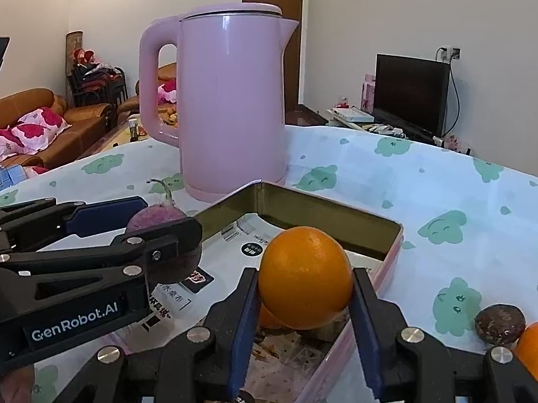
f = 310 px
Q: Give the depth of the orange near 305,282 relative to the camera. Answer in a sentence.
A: The orange near 305,282 lies at roughly 99 millimetres from the camera.
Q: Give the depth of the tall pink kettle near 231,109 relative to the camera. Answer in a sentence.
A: The tall pink kettle near 231,109 lies at roughly 317 millimetres from the camera.
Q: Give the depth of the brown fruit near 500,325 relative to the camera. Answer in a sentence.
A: The brown fruit near 500,325 lies at roughly 167 millimetres from the camera.
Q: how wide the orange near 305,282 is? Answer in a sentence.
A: The orange near 305,282 is approximately 34 millimetres in width.
